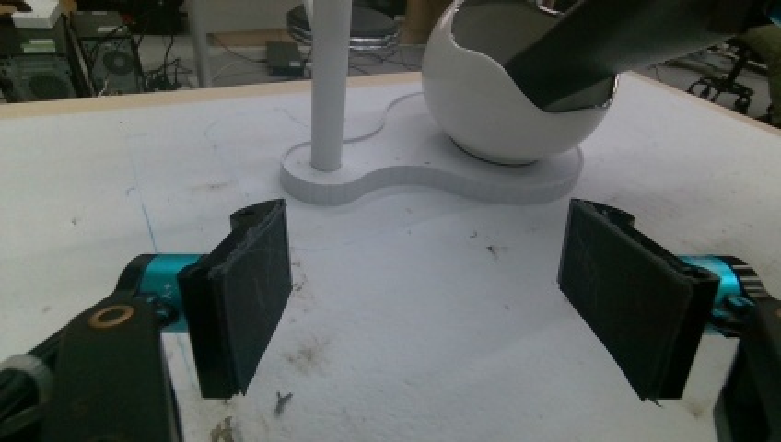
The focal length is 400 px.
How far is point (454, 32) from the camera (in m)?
0.28
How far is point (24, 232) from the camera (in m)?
0.20
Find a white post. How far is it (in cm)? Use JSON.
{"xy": [334, 87], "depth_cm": 23.0}
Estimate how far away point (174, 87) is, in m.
1.71
